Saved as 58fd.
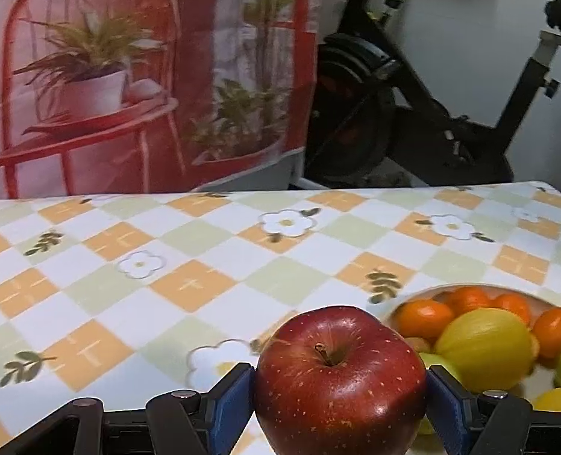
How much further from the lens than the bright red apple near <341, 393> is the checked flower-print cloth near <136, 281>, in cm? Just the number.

25.1

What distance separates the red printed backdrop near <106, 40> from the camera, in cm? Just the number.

79.8

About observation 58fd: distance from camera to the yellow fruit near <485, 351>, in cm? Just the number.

24.0

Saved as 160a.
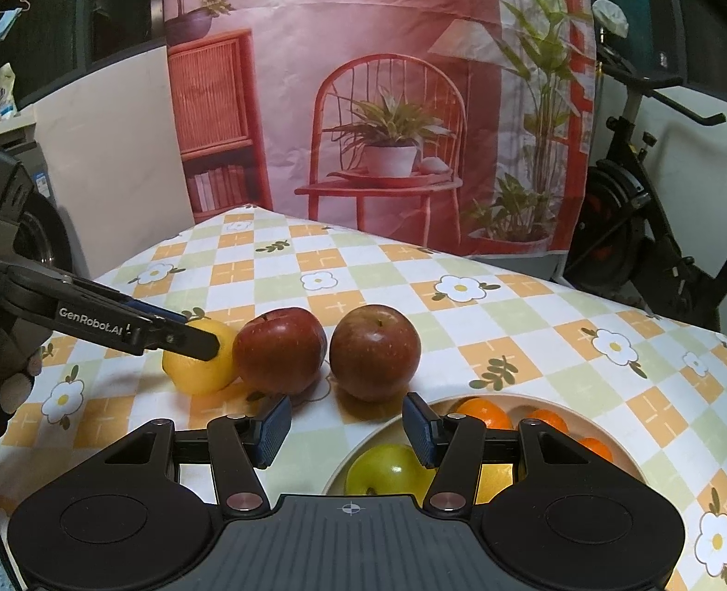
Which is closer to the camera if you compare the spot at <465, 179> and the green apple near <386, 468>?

green apple near <386, 468>

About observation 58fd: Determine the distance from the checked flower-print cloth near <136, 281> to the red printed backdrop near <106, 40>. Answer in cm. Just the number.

64.0

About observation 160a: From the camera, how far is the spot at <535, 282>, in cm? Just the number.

38.2

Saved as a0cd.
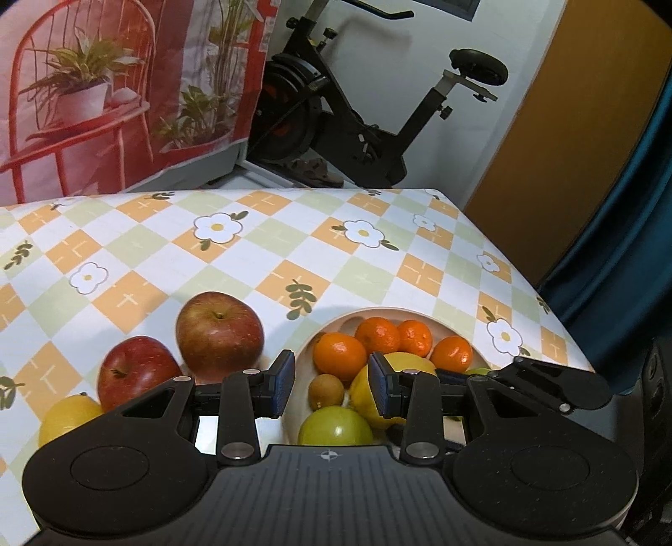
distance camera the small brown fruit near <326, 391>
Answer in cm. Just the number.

20.8

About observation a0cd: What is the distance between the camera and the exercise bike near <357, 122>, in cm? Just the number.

89.7

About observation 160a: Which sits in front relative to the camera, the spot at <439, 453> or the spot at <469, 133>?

spot at <439, 453>

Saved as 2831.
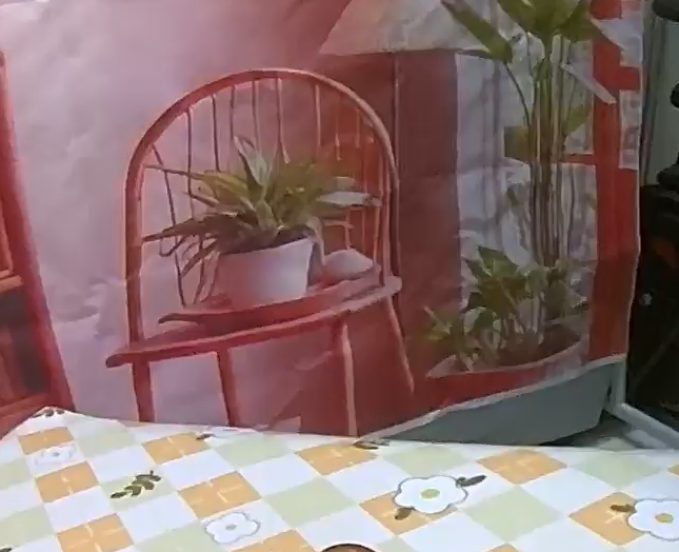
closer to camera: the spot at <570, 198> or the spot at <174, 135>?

spot at <174, 135>

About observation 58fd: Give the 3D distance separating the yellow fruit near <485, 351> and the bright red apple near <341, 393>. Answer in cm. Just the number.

16.0

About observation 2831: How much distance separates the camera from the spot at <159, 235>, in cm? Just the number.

105.6

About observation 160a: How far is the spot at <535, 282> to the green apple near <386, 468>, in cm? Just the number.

32.4

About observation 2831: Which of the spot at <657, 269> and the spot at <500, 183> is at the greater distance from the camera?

spot at <657, 269>

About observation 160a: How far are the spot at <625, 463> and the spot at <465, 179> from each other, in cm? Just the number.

89.6

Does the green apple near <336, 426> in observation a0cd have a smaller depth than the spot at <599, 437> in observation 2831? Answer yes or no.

Yes.

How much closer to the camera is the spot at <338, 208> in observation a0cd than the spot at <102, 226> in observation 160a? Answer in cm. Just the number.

56.8

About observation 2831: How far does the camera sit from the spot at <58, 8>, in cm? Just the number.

92.1

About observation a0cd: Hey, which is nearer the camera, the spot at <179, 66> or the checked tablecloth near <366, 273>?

checked tablecloth near <366, 273>

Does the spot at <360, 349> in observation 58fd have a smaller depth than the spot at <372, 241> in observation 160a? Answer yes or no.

Yes.

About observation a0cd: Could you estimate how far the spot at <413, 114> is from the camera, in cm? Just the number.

95.1

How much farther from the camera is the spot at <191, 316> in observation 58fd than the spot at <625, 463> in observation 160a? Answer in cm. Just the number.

19.1

